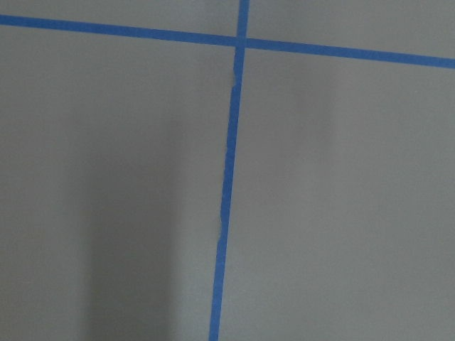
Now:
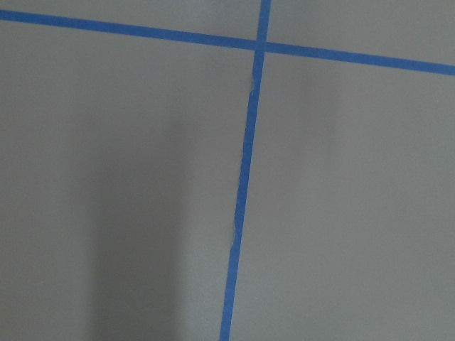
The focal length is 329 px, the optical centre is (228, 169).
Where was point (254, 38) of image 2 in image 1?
[234, 35]
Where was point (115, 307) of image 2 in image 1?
[105, 304]
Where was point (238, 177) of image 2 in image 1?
[223, 172]
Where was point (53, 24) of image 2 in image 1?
[36, 27]
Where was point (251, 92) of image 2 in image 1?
[233, 88]
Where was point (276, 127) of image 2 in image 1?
[259, 121]
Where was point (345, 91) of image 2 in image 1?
[325, 84]
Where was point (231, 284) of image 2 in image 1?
[219, 277]
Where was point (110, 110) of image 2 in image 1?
[94, 109]
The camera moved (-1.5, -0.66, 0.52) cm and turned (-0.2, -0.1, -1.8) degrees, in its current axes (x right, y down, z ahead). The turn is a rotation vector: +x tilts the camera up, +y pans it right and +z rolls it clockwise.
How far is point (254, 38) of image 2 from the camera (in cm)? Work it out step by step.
Same point in image 1: (234, 35)
Lens distortion: small
Corrected for the turn = (234, 35) rotated by (0.2, 0.1, 1.8) degrees = (239, 34)
Disparity in x = 239 - 254 = -15 px
Pixels from centre = 239 - 228 = 11 px
Depth = (focal length * move right - pixels from centre * move ahead) / disparity = (329 * (-1.5) - 11 * 0.52) / (-15) = (-493.5 - 5.72) / (-15) = -499.22 / (-15) = 33.3 cm
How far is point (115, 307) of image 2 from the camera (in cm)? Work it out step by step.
Same point in image 1: (105, 304)
Lens distortion: small
Corrected for the turn = (105, 304) rotated by (0.2, 0.1, 1.8) degrees = (102, 299)
Disparity in x = 102 - 115 = -13 px
Pixels from centre = 102 - 228 = -126 px
Depth = (focal length * move right - pixels from centre * move ahead) / disparity = (329 * (-1.5) - (-126) * 0.52) / (-13) = (-493.5 - (-65.52)) / (-13) = -427.98 / (-13) = 32.9 cm
